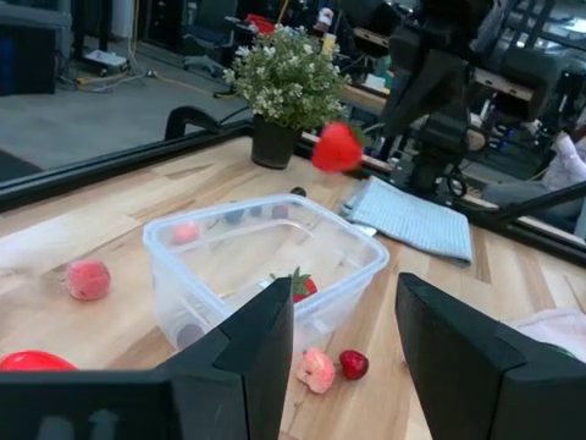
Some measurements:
Is the tub at (266, 264) in front of the spot at pixel (331, 379), as seen from the camera?
Answer: No.
The pink berry at (87, 280) or the spot at pixel (554, 328): which one is nearer the camera?
Answer: The pink berry at (87, 280).
How far away does the spot at pixel (503, 92) sit from the point where this was shot?
Answer: Approx. 320 mm.
dist the pink berry at (87, 280) to the tub at (266, 264)?
Answer: Approx. 162 mm.
Pick the farther one: the spot at pixel (131, 126) or the spot at pixel (540, 259).
Answer: The spot at pixel (131, 126).
What's the camera depth reading for the spot at pixel (47, 290)?
Answer: Approx. 306 mm.
Report the depth value at the spot at pixel (410, 280).
Answer: Approx. 99 mm.
